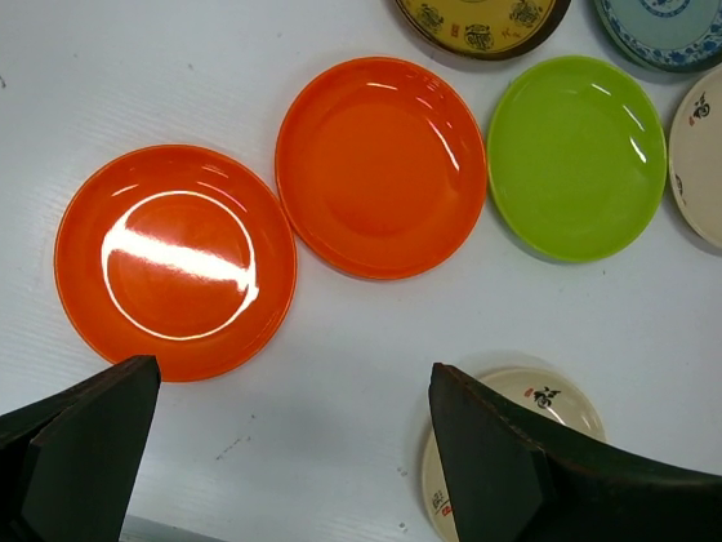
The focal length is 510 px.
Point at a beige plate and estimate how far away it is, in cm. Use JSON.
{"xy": [695, 141], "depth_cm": 40.3}
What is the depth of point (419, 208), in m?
0.363
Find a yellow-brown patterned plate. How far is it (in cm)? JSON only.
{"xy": [478, 29], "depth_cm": 36.6}
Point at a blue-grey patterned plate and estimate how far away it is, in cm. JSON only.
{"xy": [669, 35], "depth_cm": 39.6}
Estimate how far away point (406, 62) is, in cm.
34.5
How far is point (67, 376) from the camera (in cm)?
32.6
